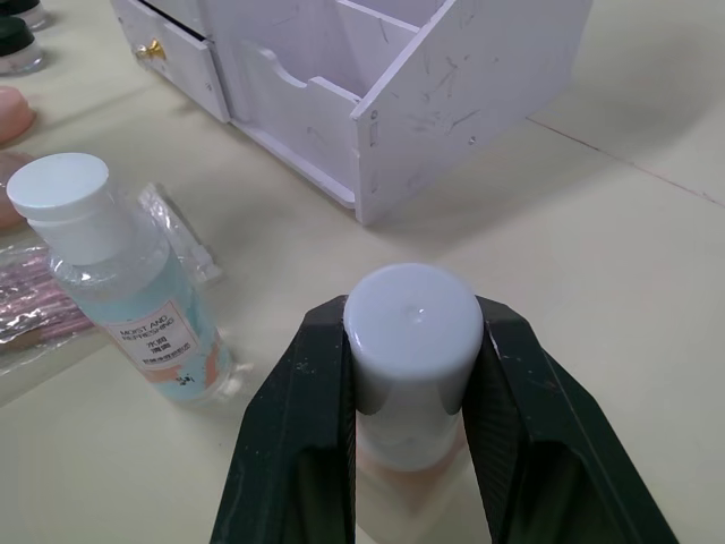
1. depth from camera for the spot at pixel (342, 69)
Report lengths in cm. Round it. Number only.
28
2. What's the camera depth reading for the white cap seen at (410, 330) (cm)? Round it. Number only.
8
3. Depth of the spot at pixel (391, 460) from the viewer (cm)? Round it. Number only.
10
